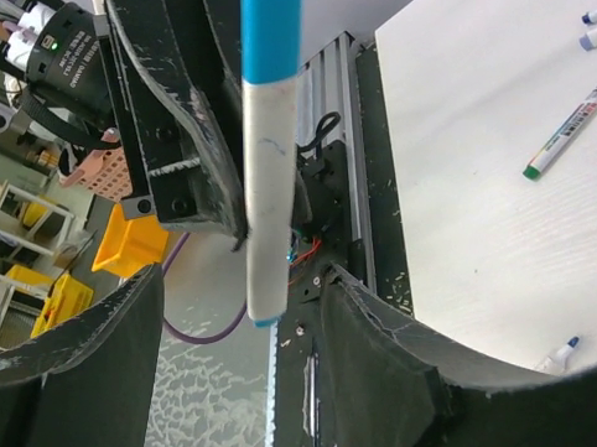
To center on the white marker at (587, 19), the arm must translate right.
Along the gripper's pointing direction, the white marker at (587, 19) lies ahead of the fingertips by twenty-nine centimetres.
